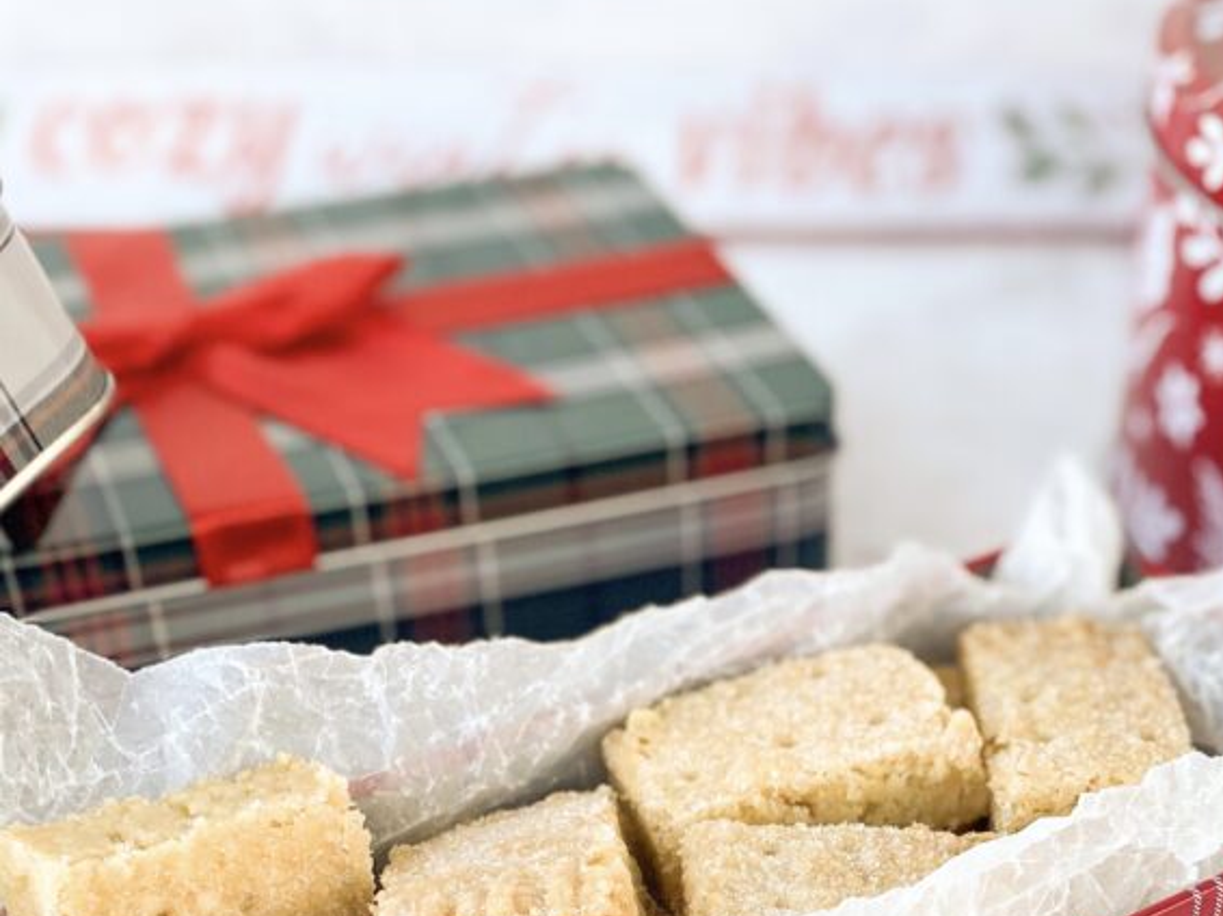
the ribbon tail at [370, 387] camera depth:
0.578 m
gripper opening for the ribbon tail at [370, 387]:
0.026 m
